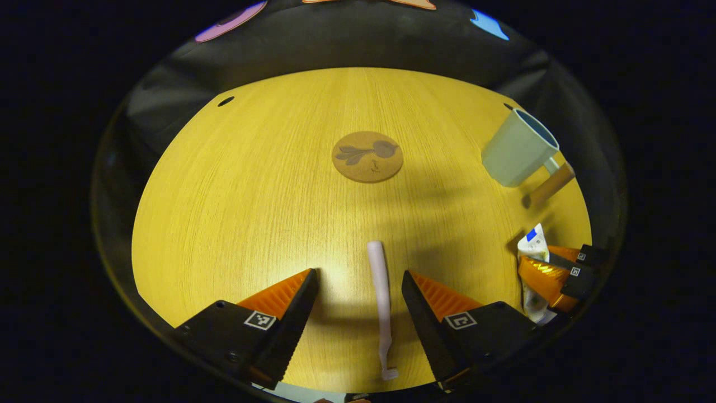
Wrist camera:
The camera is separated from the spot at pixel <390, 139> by 21.4 cm.
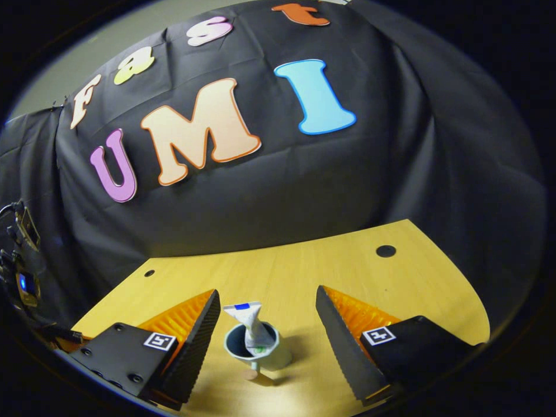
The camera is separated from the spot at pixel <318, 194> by 54.8 cm.
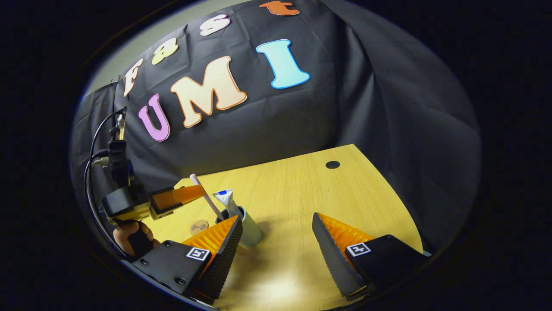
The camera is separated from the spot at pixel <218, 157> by 68.7 cm.
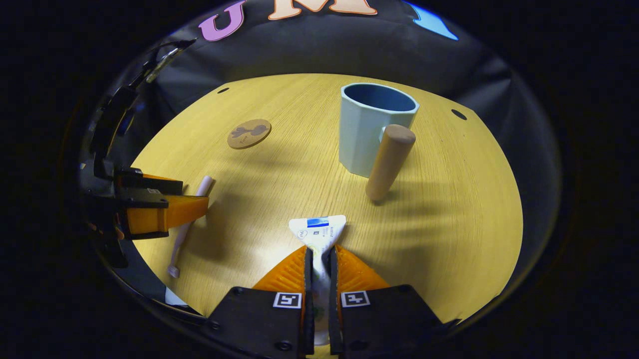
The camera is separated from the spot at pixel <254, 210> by 17.5 cm.
